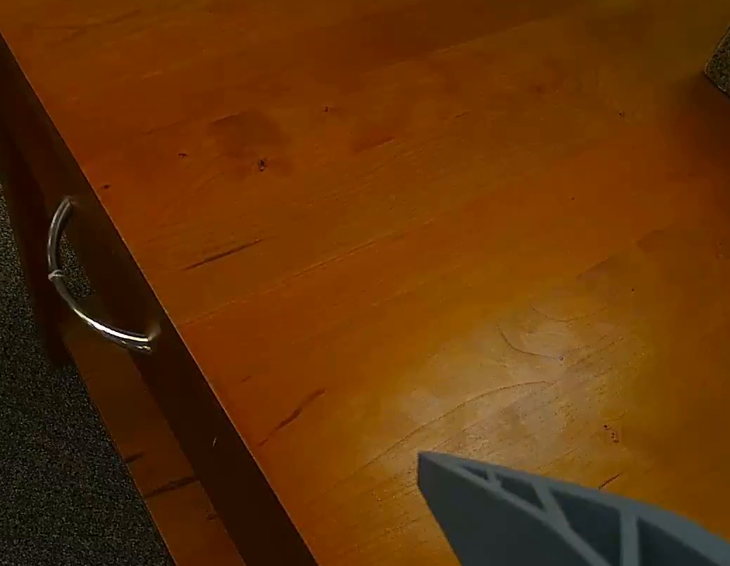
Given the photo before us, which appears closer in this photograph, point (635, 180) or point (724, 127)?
point (635, 180)

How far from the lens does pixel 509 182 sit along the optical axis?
1.175 ft

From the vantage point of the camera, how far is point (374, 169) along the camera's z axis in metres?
0.34

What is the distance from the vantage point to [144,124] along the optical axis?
0.32 m

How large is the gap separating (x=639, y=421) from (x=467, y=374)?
7.4cm

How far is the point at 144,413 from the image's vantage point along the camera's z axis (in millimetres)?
748

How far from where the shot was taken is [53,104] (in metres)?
0.32

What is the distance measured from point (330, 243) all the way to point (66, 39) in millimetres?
188

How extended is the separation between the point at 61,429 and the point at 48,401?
4.5 centimetres

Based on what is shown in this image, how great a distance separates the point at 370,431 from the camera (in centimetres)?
26.2

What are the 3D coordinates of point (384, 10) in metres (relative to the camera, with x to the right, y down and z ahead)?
(0.016, -0.166, 0.423)

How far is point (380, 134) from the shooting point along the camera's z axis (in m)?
0.36

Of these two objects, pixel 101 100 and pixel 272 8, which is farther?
pixel 272 8

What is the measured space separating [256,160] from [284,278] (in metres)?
0.07

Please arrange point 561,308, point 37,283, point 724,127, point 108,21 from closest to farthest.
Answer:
point 561,308
point 108,21
point 724,127
point 37,283

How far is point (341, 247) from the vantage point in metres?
0.31

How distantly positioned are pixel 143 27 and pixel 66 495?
623mm

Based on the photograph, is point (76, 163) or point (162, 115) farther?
point (162, 115)

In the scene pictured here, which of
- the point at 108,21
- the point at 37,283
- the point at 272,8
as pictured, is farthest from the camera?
the point at 37,283

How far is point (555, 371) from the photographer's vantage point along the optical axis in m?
0.30

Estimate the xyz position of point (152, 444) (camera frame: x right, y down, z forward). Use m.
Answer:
(-0.227, 0.181, 0.732)

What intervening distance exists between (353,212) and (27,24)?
0.21 metres

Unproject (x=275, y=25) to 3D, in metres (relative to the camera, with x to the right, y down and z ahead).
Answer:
(-0.047, -0.149, 0.390)
